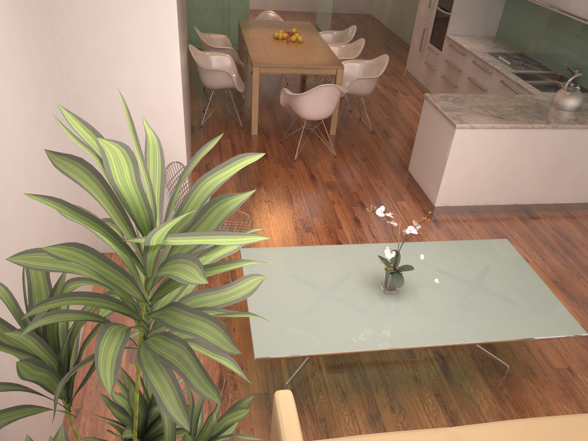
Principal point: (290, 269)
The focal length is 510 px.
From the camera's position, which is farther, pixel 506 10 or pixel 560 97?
pixel 506 10

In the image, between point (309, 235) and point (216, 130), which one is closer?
point (309, 235)

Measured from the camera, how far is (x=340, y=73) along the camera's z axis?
224 inches

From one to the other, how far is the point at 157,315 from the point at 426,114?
4.25 metres

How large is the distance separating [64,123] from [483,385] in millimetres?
3071

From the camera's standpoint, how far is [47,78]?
280 cm

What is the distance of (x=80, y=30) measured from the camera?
3026 mm

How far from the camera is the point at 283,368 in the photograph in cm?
320

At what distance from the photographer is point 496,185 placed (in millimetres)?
4729

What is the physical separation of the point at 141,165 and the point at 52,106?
2.14 meters

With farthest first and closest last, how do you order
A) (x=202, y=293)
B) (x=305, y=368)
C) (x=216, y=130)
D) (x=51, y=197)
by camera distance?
(x=216, y=130) > (x=305, y=368) > (x=202, y=293) > (x=51, y=197)

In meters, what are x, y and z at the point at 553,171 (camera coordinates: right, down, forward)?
(2.46, -0.92, 4.73)

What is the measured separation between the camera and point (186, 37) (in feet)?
19.7

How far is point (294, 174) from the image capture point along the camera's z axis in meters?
5.29

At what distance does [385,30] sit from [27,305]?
1087 centimetres

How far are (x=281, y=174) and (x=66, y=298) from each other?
170 inches

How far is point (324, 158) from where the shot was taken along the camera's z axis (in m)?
5.63

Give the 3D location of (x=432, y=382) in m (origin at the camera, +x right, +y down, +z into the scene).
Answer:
(0.90, 0.71, 3.20)

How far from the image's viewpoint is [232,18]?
330 inches

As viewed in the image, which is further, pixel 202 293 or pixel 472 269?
pixel 472 269

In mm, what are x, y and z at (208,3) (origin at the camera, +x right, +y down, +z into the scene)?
(-1313, -4299, 8174)

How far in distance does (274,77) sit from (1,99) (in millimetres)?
6103

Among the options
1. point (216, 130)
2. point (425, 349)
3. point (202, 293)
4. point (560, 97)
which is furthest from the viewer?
point (216, 130)
